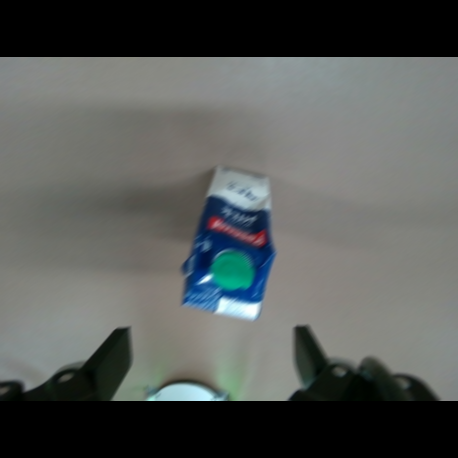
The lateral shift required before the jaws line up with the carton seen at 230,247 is 11 millimetres right.
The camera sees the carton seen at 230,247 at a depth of 239 millimetres.
